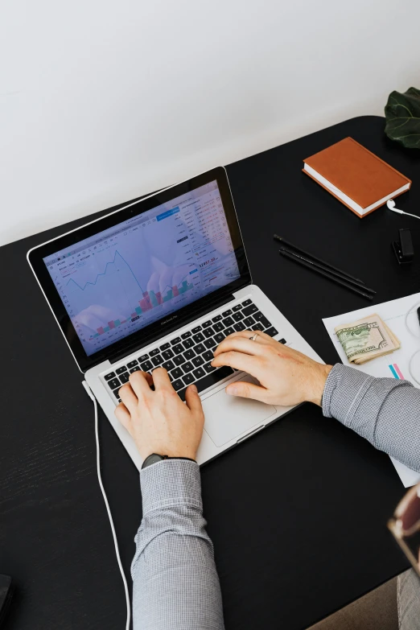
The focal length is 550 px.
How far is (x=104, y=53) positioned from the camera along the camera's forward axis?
1082 millimetres

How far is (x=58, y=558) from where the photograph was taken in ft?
2.68

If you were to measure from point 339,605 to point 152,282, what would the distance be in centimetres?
58

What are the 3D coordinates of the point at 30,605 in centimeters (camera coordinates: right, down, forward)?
(-25, 41, 78)

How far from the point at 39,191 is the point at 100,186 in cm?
15

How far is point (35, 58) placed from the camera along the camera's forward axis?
1.02m

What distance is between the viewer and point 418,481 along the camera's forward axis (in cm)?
86

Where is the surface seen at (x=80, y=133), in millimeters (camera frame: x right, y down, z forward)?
(-276, -389, 1175)

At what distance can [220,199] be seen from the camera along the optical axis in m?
0.97

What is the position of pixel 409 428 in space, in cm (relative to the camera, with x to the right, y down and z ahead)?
(30, 17, 84)

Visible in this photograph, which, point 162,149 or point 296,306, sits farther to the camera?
point 162,149

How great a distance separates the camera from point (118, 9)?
1.04 m

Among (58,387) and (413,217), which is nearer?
(58,387)

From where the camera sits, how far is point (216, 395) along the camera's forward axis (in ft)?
3.13

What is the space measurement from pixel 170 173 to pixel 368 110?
622mm

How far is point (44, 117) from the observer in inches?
43.7

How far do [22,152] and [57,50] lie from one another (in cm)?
22

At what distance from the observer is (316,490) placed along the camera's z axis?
0.86m

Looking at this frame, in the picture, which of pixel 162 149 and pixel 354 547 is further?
pixel 162 149

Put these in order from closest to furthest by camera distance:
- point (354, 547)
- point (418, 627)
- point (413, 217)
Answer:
point (354, 547) → point (418, 627) → point (413, 217)

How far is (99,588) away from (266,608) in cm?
24

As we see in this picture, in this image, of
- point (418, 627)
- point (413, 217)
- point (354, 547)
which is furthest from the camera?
point (413, 217)

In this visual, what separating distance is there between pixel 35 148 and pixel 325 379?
75 cm
